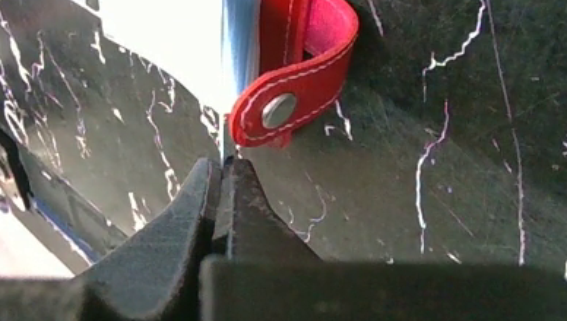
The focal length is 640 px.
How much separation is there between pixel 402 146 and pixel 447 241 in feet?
0.10

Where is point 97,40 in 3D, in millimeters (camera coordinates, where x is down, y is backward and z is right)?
(-51, -263, -79)

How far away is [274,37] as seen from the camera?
0.556 ft

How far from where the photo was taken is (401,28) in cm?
14.9

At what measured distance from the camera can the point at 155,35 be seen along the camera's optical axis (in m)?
0.21

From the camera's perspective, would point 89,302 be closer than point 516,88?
Yes

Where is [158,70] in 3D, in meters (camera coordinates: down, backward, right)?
(-0.035, -0.240, -0.048)

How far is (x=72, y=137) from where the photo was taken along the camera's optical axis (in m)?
0.34

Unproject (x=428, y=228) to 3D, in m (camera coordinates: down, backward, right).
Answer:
(0.018, -0.180, 0.040)

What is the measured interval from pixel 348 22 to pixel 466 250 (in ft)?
0.23

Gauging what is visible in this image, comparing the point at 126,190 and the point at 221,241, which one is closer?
the point at 221,241

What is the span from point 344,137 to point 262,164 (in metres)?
0.05

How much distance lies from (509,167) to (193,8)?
9.8 cm

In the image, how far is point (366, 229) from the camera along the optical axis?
20.1 centimetres

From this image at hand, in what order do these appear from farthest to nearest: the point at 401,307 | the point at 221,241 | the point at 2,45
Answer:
1. the point at 2,45
2. the point at 221,241
3. the point at 401,307

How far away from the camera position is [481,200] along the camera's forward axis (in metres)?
0.16

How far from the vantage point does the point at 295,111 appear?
0.15m

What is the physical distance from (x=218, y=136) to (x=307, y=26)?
3.15 inches

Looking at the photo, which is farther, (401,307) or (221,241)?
(221,241)

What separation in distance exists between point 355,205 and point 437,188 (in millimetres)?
34

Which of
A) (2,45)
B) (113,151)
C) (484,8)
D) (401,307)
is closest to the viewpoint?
(401,307)

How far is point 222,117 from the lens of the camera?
224mm

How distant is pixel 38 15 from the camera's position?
11.51 inches
